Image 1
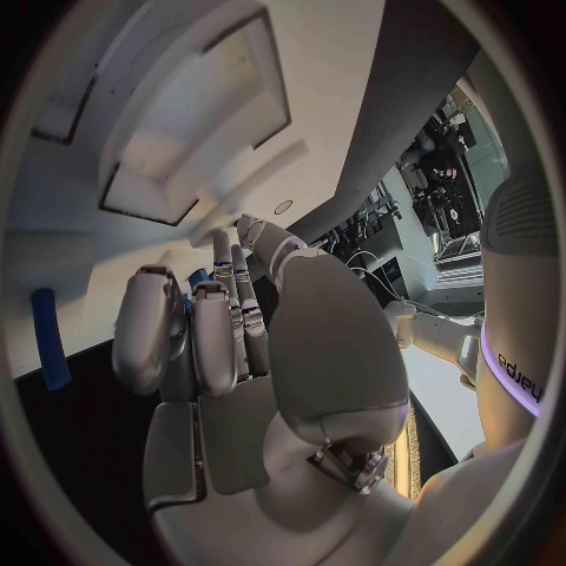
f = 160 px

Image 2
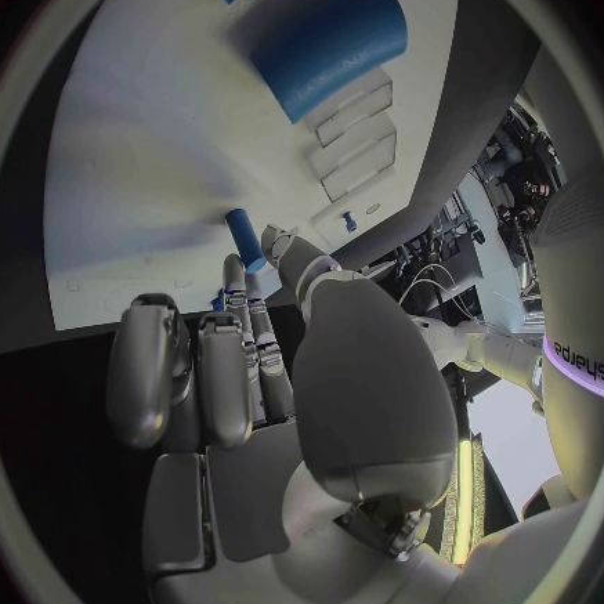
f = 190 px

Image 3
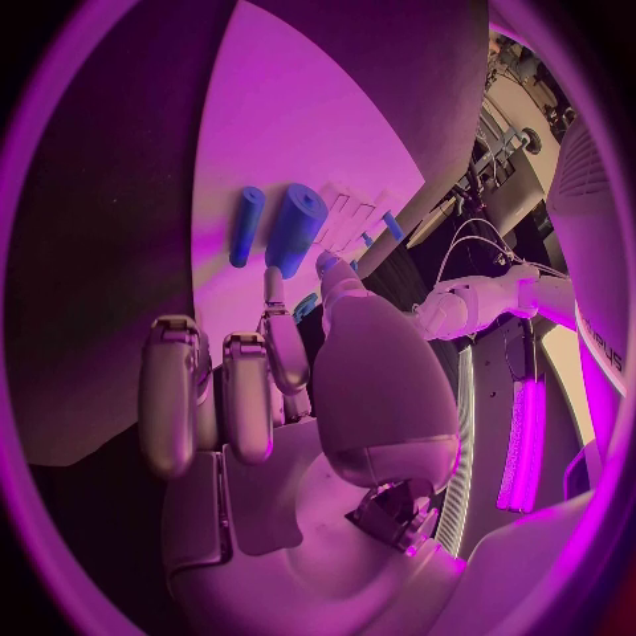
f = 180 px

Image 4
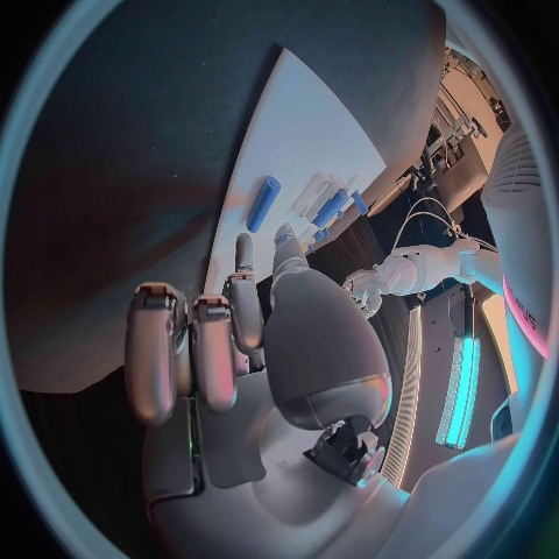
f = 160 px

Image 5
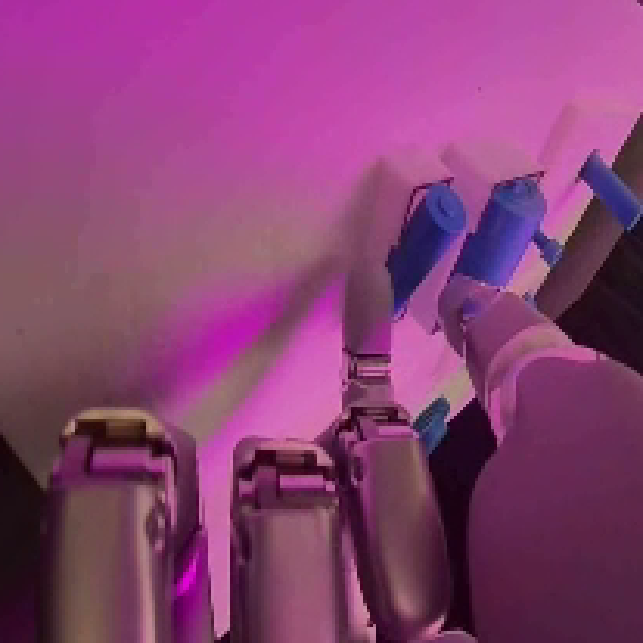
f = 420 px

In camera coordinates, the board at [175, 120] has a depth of 8 centimeters.
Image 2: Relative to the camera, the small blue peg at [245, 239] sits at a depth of 13 centimeters.
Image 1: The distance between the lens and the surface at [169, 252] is 11 centimeters.
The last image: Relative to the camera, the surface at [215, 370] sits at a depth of 13 centimeters.
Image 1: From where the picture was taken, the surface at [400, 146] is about 18 centimeters away.
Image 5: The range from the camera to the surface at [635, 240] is 151 centimeters.
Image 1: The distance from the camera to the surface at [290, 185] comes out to 13 centimeters.
